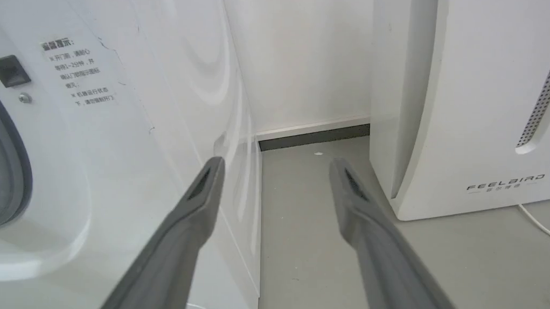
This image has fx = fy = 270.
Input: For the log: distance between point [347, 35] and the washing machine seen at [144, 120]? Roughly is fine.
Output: roughly 23 inches
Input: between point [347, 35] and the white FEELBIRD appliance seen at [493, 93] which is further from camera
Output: Point [347, 35] is more distant.
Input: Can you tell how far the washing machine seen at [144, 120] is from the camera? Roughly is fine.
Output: Somewhere near 8 inches.
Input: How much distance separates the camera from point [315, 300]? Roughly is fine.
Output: Looks like 19 inches.
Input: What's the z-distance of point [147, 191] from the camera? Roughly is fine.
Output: 10 inches from the camera.
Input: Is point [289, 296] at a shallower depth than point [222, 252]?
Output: Nope.
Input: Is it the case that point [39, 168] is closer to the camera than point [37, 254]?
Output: Yep.
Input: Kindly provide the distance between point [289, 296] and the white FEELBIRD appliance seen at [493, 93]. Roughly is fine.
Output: About 18 inches apart.
